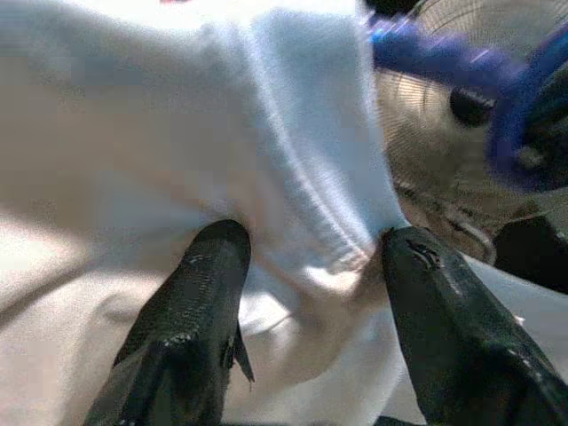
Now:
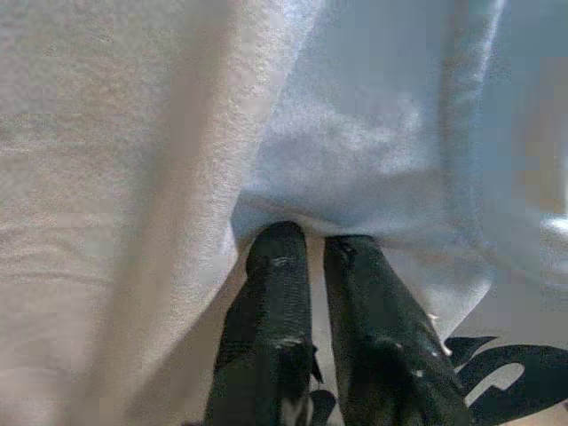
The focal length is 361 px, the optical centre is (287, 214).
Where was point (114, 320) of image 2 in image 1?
out of view
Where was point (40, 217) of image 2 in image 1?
out of view
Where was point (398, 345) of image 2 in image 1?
on the gripper
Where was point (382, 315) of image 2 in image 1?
on the gripper
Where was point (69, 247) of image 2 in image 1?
out of view
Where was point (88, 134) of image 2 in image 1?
out of view
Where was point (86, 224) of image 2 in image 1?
out of view
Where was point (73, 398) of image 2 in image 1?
out of view
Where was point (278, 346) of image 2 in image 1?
on the gripper
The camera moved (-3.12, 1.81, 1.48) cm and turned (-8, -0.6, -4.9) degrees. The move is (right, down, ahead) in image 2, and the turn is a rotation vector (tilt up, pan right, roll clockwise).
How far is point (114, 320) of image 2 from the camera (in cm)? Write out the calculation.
Match in image 1: out of view, so can't triangulate
Depth ≈ 10.5 cm
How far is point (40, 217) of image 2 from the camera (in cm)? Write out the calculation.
Match in image 1: out of view, so can't triangulate
Depth ≈ 7.9 cm
